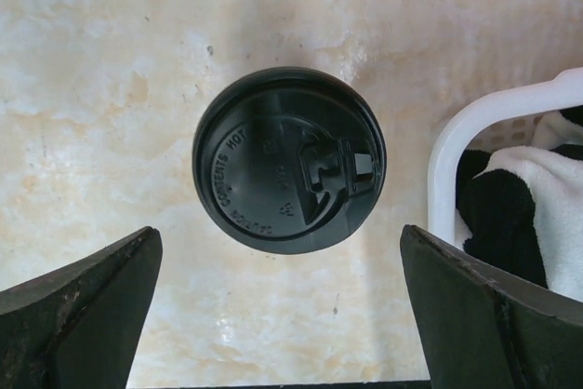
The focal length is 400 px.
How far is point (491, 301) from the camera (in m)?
0.084
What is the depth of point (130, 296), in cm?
11.8
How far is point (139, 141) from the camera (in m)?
0.291
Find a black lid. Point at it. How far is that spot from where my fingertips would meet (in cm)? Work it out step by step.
Where the fingertips would meet: pixel (280, 232), depth ≈ 14.9 cm
Black lid: pixel (289, 153), depth ≈ 17.6 cm
Ahead = object depth - fingertip depth = 17.6 - 14.9 = 2.7 cm
Right of the fingertips ≈ 0.3 cm
Down from the fingertips ≈ -3.1 cm
Distance = √(ahead² + right² + down²) = √(2.7² + 0.3² + (-3.1)²) = 4.1 cm
